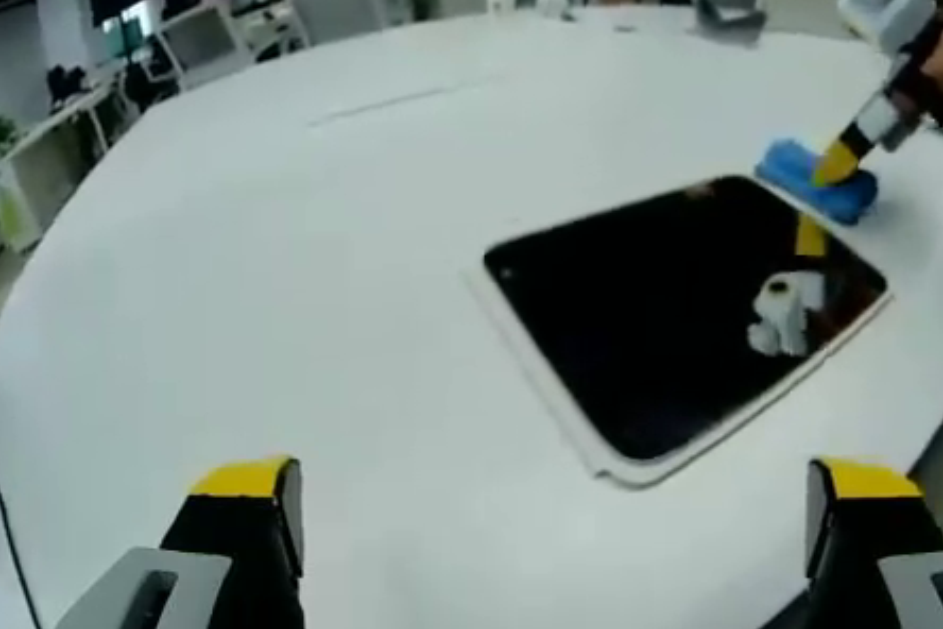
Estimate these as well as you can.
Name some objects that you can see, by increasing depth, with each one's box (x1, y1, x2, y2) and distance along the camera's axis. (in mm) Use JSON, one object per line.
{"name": "black tablet", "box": [484, 176, 886, 461], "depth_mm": 232}
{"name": "gray mesh chair", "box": [155, 4, 255, 91], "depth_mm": 1511}

